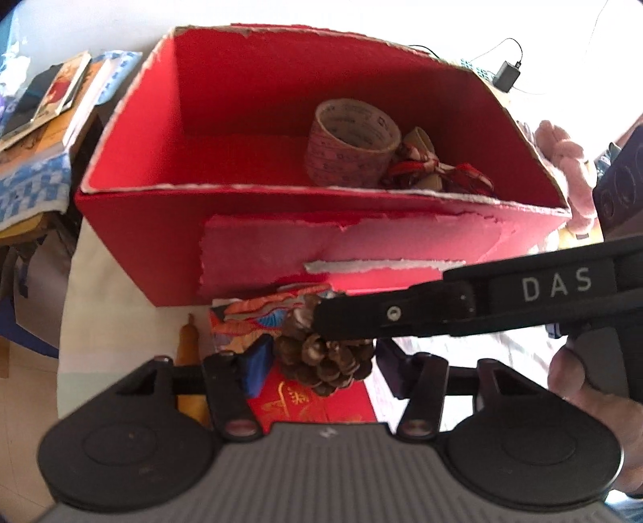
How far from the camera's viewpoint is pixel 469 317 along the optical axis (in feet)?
0.25

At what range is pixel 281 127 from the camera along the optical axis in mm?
288

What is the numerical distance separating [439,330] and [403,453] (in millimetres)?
42

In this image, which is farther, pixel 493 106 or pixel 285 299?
pixel 493 106

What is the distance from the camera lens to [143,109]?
0.14 metres

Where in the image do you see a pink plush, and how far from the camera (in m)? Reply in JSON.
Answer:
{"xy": [563, 149], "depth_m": 0.269}

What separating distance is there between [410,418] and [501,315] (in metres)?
0.04

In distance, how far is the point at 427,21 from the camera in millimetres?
485

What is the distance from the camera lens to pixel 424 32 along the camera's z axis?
514 mm

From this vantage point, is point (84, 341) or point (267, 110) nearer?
point (84, 341)

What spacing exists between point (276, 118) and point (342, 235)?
201mm

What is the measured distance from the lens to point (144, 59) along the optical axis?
17.36 inches

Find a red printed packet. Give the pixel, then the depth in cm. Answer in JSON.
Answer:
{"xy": [306, 406], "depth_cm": 15.2}

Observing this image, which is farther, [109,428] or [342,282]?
[342,282]

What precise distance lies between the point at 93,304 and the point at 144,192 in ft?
0.52

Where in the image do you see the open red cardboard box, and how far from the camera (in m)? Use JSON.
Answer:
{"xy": [281, 250], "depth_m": 0.146}

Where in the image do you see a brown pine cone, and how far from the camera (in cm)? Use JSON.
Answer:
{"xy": [322, 372], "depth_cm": 12.8}

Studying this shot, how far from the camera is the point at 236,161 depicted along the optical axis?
0.881ft

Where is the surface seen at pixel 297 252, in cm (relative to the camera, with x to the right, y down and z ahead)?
(-1.7, -0.7, 15.1)

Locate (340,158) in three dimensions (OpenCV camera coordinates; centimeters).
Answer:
(0.7, -9.0, 23.8)

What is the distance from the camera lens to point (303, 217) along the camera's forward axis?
4.88 inches

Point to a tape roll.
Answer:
(350, 145)
